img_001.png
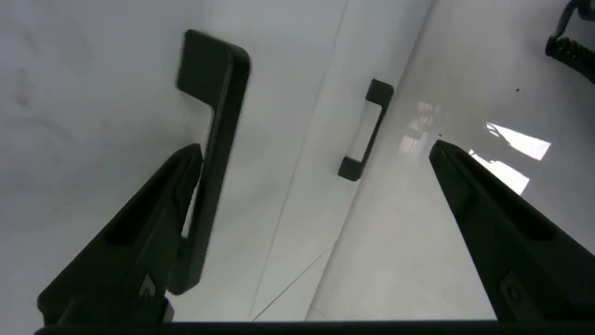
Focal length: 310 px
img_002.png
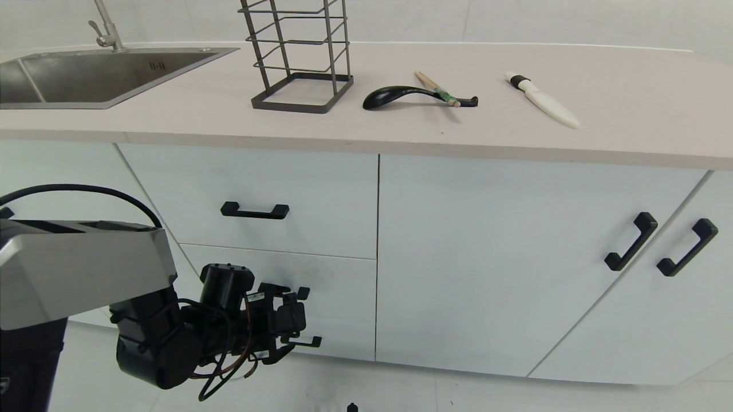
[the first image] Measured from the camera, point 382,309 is 49.3 cm away.
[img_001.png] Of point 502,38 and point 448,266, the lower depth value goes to point 502,38.
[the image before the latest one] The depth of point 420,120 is 42.8 cm.
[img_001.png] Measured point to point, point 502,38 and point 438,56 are 7.2 cm apart.
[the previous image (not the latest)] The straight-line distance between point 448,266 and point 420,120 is 21.1 cm.
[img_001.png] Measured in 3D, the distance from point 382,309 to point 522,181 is 27.6 cm.
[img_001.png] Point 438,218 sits 43.4 cm from the camera.
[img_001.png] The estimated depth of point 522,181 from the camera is 38.4 cm.
